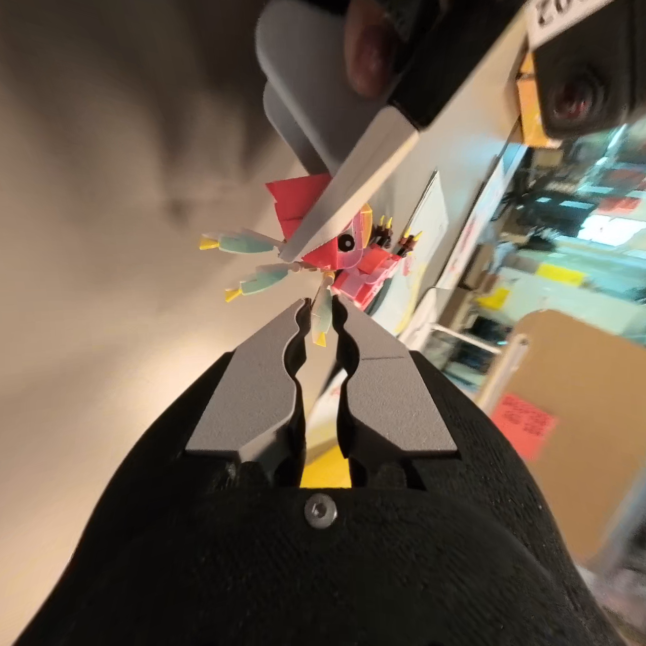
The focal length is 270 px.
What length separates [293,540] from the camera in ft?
0.152

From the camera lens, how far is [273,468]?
74mm

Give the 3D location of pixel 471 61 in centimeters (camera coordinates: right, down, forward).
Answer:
(4.3, -7.6, 7.9)

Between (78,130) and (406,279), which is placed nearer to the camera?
(78,130)

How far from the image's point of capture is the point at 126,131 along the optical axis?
0.104m

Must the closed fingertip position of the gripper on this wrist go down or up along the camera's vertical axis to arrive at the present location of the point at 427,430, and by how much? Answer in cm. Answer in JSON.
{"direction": "down", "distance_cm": 4.1}

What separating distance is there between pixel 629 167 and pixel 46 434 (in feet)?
17.128

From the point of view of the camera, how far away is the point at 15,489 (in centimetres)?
12.7

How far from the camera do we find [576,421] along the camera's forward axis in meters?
0.419

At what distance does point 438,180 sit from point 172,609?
391mm

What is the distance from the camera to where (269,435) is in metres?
0.068

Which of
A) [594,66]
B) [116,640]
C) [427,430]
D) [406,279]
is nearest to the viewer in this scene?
[116,640]

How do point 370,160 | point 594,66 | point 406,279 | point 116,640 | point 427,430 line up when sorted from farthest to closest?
1. point 406,279
2. point 594,66
3. point 370,160
4. point 427,430
5. point 116,640

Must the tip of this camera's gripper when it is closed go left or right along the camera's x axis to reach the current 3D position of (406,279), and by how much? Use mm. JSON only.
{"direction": "right", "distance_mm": 112}

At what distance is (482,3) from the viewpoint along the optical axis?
0.242 feet

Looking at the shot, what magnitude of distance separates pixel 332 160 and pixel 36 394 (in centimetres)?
15.8

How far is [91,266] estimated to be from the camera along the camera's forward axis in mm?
113

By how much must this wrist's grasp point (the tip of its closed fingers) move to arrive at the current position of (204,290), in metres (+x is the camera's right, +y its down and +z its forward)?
(-0.069, -0.006, 0.004)

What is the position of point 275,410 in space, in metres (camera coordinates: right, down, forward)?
(-0.013, 0.024, 0.074)

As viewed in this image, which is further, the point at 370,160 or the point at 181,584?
the point at 370,160

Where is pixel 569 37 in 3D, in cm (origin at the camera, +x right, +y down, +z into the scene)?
(10.7, -12.5, 11.8)

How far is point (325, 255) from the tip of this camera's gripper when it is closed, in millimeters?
34

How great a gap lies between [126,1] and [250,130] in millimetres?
56

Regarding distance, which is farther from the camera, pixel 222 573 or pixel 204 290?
pixel 204 290

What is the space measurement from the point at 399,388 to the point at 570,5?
17.4cm

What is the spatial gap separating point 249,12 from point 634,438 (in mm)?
643

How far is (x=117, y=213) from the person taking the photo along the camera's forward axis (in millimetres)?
112
